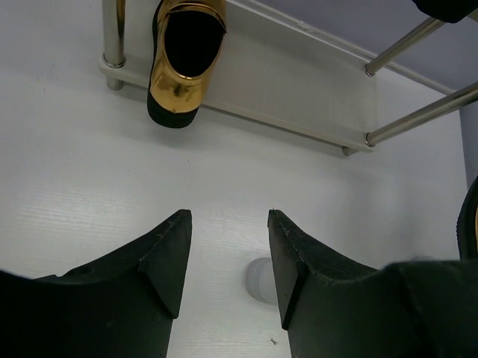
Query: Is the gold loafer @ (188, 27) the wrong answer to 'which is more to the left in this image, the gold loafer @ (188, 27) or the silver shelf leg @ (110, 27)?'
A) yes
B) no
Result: A
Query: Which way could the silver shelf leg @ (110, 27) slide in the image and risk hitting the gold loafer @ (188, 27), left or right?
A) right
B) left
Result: A
